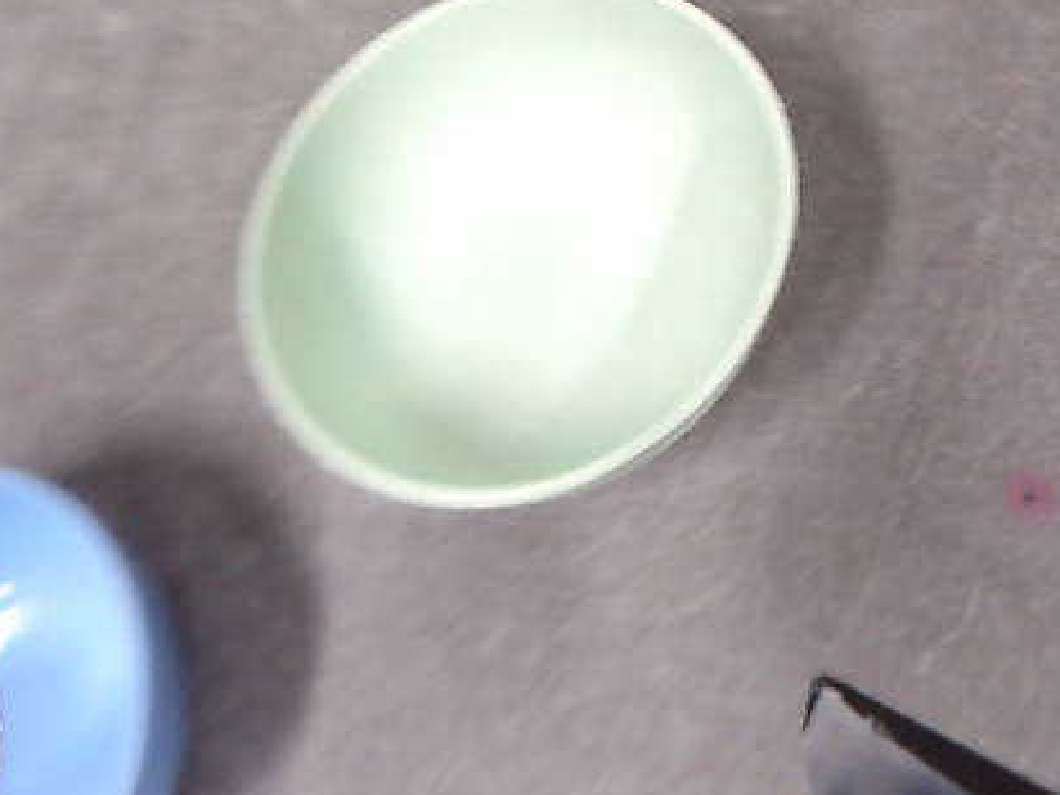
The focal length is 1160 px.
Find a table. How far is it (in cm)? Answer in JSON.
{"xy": [593, 744], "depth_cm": 29.2}
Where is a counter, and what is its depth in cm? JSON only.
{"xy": [644, 719], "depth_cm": 28.9}
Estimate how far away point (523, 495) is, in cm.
26.4
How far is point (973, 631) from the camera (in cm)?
26.8
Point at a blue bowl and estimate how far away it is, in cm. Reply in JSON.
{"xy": [55, 755], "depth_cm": 34.7}
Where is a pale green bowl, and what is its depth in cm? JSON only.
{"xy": [520, 235], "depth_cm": 33.3}
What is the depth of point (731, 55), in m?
0.262
